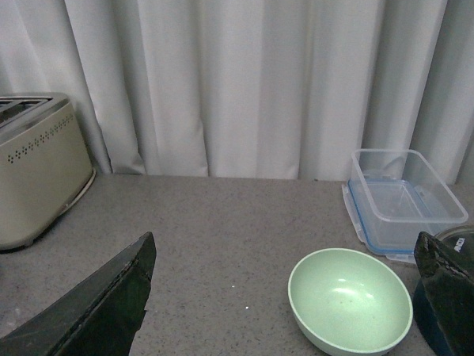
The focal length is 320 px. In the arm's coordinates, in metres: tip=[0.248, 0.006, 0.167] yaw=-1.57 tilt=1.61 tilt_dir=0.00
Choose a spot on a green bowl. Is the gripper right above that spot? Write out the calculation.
Green bowl: pixel (350, 299)
Going straight down, the gripper lands: below the image
Offset right in the image ≈ 0.110 m
Offset up in the image ≈ 0.203 m
Image right, in the arm's axes = (cos(yaw), sin(yaw)) = (cos(-1.57), sin(-1.57)) = (0.001, -1.000)
Image up, in the arm's axes = (-sin(yaw), cos(yaw)) = (1.000, 0.001)
Move = offset right · image right + offset up · image up = 0.110 · (0.001, -1.000) + 0.203 · (1.000, 0.001) = (0.203, -0.110) m
Goal = tip + move = (0.248, 0.006) + (0.203, -0.110) = (0.451, -0.104) m
Distance to move = √(0.203² + (-0.110)²) = 0.231 m
Lined up (within 0.02 m)? 0.231 ≥ 0.02, so no
